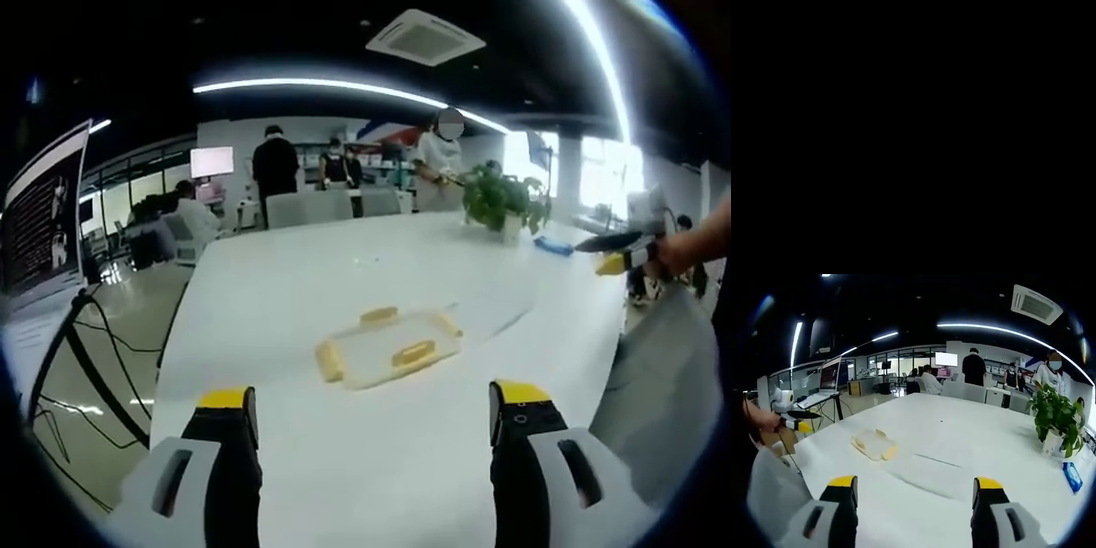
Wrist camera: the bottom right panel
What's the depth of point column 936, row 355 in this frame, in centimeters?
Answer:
Approximately 264.7 centimeters.
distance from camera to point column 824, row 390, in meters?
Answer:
Approximately 0.674 meters.
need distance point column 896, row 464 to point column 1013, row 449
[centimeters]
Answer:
Approximately 44.8 centimeters.
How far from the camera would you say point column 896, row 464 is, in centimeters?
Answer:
Approximately 32.5 centimeters.
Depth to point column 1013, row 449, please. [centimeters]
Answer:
Approximately 34.6 centimeters.
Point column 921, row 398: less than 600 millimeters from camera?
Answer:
Nope.
